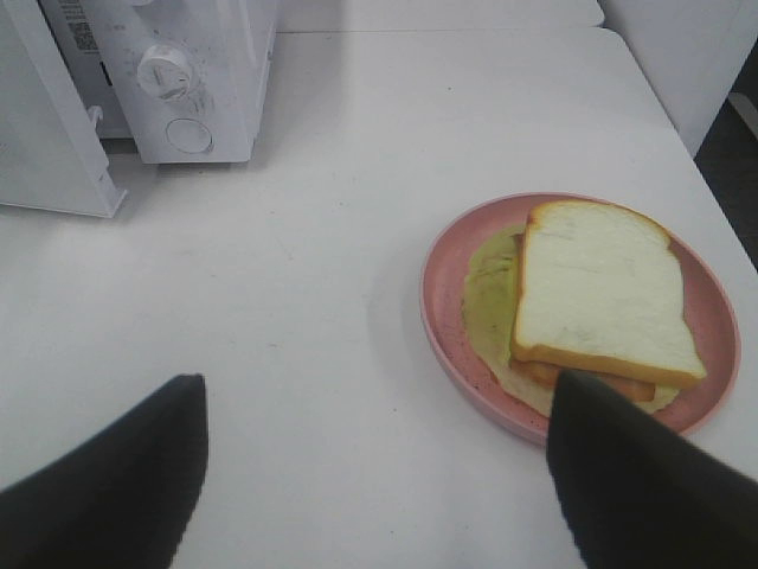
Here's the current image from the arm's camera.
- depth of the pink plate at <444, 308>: 43 centimeters
